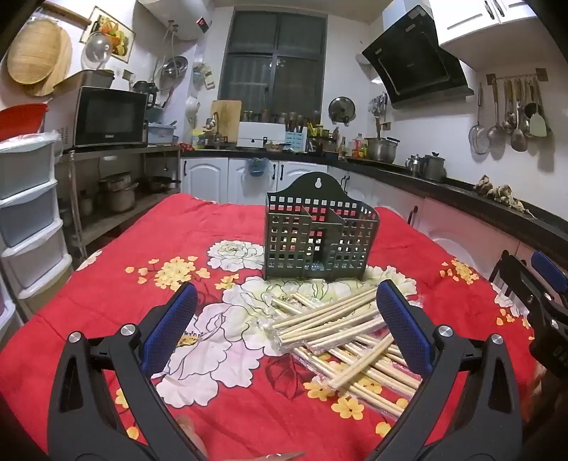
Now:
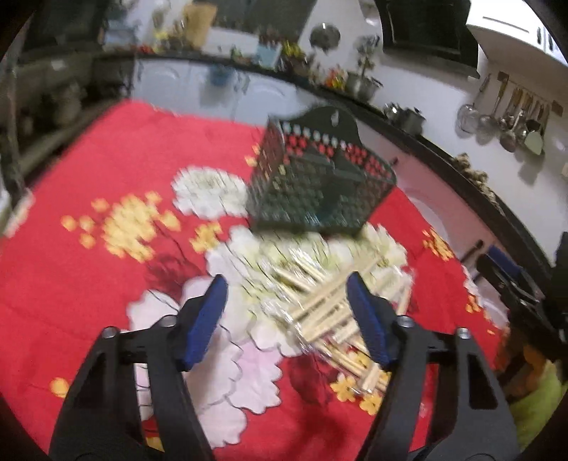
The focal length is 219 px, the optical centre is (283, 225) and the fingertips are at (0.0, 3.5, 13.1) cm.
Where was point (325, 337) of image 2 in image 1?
[302, 343]
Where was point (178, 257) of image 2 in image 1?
[204, 292]
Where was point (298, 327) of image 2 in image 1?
[279, 333]
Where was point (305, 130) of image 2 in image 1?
[297, 198]
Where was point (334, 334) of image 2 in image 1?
[310, 341]
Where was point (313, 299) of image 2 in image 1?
[299, 317]
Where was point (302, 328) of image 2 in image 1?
[282, 334]
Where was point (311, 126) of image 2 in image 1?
[300, 194]
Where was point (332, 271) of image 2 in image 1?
[325, 301]
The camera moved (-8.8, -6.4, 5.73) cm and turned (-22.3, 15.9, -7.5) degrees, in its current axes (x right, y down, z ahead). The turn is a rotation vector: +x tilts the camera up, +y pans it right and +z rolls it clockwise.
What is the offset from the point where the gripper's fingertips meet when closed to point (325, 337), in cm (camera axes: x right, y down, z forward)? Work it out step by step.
Match in image 1: (302, 343)
Lens distortion: large, but it has little effect on this depth
Corrected for the turn = (302, 343) rotated by (22.3, -15.9, 7.5) degrees = (233, 247)
Parallax in x = 233 - 325 = -92 px
Pixels from centre = 233 - 283 = -50 px
Depth = (focal length * move right - pixels from centre * move ahead) / parallax = (219 * (-8.8) - (-50) * 5.73) / (-92) = (-1927.2 - (-286.5)) / (-92) = -1640.7 / (-92) = 17.8 cm
Right of the camera: about 3.8 cm
Down from the camera: about 10.2 cm
From the fingertips = (right, down, depth) - fingertips = (3.8, 10.2, 17.8) - (0.0, 3.5, 13.1) = (3.8, 6.7, 4.7) cm
Would the fingertips close on that exact spot? no
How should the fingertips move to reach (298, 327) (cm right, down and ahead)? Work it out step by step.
Match in image 1: (279, 333)
Lens distortion: small
Corrected for the turn = (279, 333) rotated by (22.3, -15.9, 7.5) degrees = (211, 237)
Parallax in y = 237 - 327 = -90 px
Pixels from centre = 237 - 225 = 12 px
Depth = (focal length * move down - pixels from centre * move ahead) / parallax = (219 * (-6.4) - 12 * 5.73) / (-90) = (-1401.6 - 68.76) / (-90) = -1470.36 / (-90) = 16.3 cm
Right of the camera: about 1.2 cm
Down from the camera: about 8.2 cm
From the fingertips = (right, down, depth) - fingertips = (1.2, 8.2, 16.3) - (0.0, 3.5, 13.1) = (1.2, 4.7, 3.2) cm
Would the fingertips close on that exact spot? no
